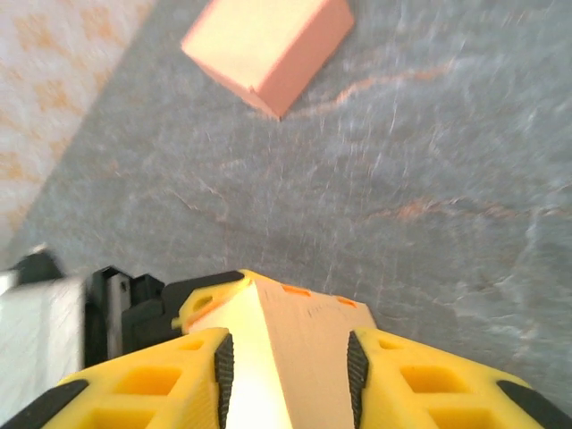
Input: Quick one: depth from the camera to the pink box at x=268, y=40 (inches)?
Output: Depth: 11.0 inches.
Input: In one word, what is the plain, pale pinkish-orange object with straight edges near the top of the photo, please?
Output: Box
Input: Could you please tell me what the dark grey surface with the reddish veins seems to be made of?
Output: Stone, or a stone-look material
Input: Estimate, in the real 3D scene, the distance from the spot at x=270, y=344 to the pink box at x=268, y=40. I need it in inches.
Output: Approximately 9.7 inches.
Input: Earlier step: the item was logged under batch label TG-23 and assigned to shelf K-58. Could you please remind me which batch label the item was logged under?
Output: The item was logged under batch label TG-23.
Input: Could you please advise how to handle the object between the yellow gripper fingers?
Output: Hold it gently by its opposite sides so that it isn't crushed or dropped.
